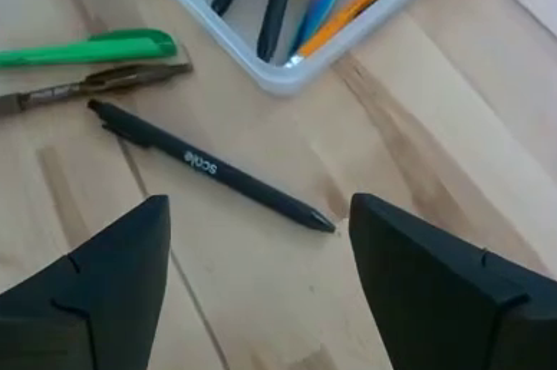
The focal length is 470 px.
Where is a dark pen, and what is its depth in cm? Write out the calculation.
Position in the image: (124, 125)
Edge pixels: (89, 107), (333, 229)
Size in pixels = √((333 - 89)² + (229 - 107)²) = 273 px
Physical size ≈ 14.3 cm
Depth = focal length × physical size / size in pixels = 470 × 14.3 / 273 = 24.6 cm
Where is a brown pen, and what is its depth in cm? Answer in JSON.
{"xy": [124, 78], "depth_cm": 26.4}
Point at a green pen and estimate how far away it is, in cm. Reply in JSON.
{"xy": [131, 43], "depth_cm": 26.4}
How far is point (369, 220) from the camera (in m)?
0.095
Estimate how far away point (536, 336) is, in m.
0.054
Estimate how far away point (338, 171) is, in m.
0.234
